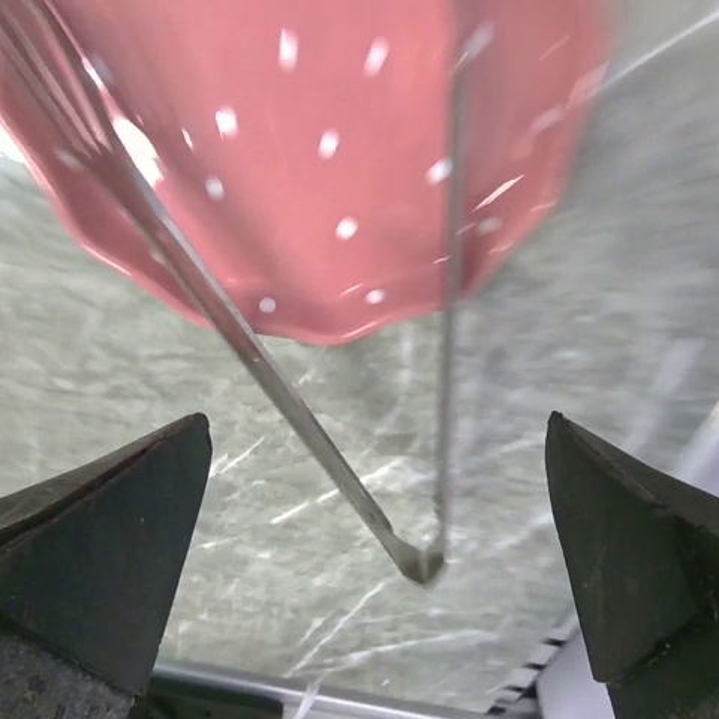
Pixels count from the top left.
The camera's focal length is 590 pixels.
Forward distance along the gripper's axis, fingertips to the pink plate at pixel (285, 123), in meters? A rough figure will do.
0.11
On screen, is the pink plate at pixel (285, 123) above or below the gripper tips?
above
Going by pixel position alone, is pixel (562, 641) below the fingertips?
yes
